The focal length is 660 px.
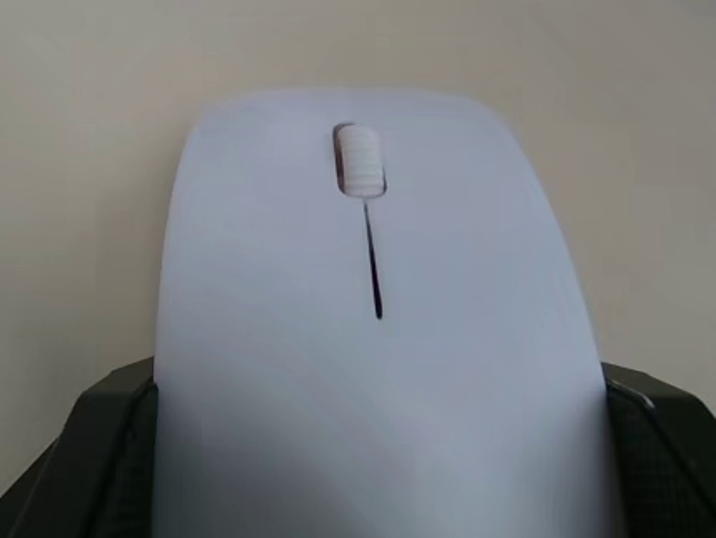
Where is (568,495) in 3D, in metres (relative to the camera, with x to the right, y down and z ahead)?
(0.024, 0.026, 0.076)

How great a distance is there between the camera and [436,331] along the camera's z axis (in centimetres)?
8.4

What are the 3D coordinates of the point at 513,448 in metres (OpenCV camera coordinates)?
(0.018, 0.021, 0.077)

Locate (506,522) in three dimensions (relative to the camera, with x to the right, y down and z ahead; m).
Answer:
(0.016, 0.028, 0.072)

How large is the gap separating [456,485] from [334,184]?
4.7cm

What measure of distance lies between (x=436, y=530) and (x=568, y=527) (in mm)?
16

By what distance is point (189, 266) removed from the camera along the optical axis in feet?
0.29

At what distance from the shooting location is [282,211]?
0.10 metres

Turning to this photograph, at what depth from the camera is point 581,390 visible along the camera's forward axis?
84 millimetres

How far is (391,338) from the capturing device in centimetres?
8.2

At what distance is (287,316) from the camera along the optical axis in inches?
3.26

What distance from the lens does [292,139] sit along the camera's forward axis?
0.348 ft

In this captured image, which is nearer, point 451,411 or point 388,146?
point 451,411

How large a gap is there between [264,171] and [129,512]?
54mm

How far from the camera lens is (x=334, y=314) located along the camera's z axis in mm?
83

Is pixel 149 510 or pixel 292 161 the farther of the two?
pixel 292 161

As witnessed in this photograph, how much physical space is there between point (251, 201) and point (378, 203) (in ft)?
0.06

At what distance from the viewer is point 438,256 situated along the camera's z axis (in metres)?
0.09

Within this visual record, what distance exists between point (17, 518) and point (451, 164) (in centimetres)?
7.7

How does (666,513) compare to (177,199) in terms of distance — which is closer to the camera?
(666,513)
